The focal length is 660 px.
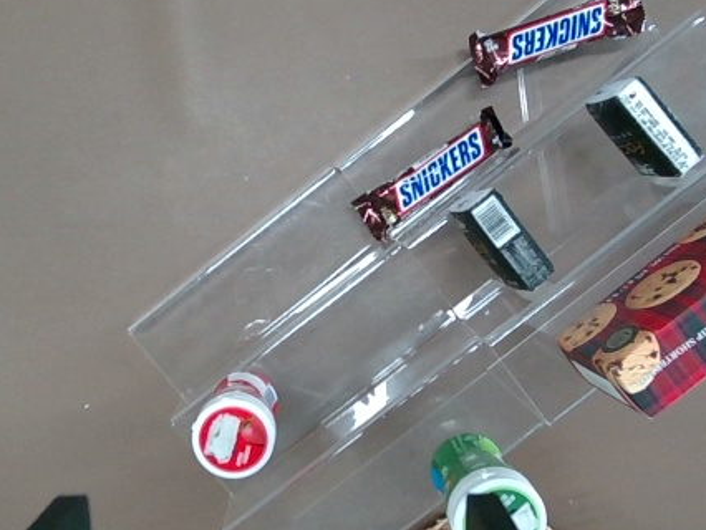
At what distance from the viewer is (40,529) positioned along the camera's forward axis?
0.388 ft

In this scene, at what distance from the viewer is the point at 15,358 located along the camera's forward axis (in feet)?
1.904

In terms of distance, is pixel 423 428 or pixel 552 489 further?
pixel 552 489

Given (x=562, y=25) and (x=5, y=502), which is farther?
(x=5, y=502)

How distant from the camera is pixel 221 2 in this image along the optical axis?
568 millimetres

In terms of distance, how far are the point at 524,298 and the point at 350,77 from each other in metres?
0.245

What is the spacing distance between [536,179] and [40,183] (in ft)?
1.439

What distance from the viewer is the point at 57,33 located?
56.0 cm

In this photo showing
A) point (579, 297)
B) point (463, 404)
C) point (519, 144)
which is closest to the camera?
point (463, 404)

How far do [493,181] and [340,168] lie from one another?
0.458 ft

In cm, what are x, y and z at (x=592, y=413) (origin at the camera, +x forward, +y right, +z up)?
(61.3, 22.0, -13.7)

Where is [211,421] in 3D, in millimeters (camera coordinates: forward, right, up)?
(417, -91, -101)

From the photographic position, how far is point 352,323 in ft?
1.952

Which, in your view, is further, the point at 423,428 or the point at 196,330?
the point at 196,330

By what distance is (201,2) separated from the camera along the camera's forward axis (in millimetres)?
567

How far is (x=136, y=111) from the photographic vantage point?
0.571 meters

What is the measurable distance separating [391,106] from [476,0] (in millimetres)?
115

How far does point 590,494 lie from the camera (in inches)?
24.46

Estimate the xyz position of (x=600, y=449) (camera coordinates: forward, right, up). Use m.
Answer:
(0.617, 0.228, -0.171)

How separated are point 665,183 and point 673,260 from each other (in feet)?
0.229

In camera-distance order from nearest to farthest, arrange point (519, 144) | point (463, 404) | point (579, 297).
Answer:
point (463, 404) → point (519, 144) → point (579, 297)

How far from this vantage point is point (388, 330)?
1.958 feet

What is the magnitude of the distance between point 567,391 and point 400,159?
0.239 m
